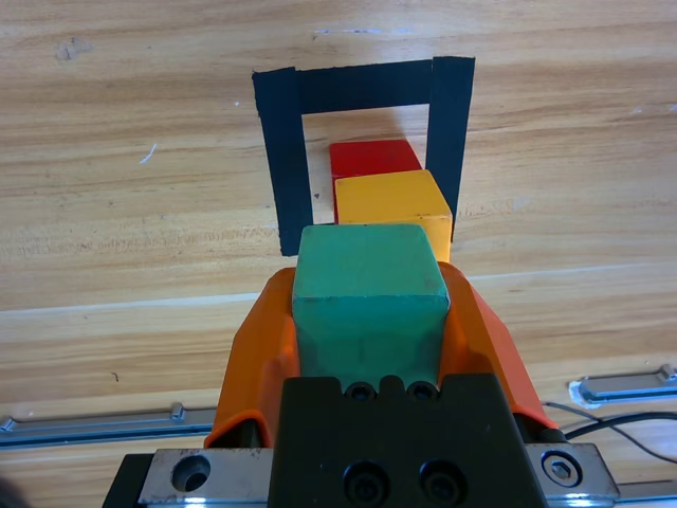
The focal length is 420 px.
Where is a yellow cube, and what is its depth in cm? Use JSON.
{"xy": [407, 196], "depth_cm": 15.9}
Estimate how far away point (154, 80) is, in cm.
18.9
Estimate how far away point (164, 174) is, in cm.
21.6
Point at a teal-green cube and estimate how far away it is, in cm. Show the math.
Position in the image: (370, 304)
Edges: (293, 308), (449, 305)
Size in the image = √((449 - 293)² + (308 - 305)²) = 156 px
True size ≈ 4.0 cm
Depth = focal length · true size / size in the image = 420 · 4.0 / 156 = 10.8 cm
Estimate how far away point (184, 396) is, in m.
0.323
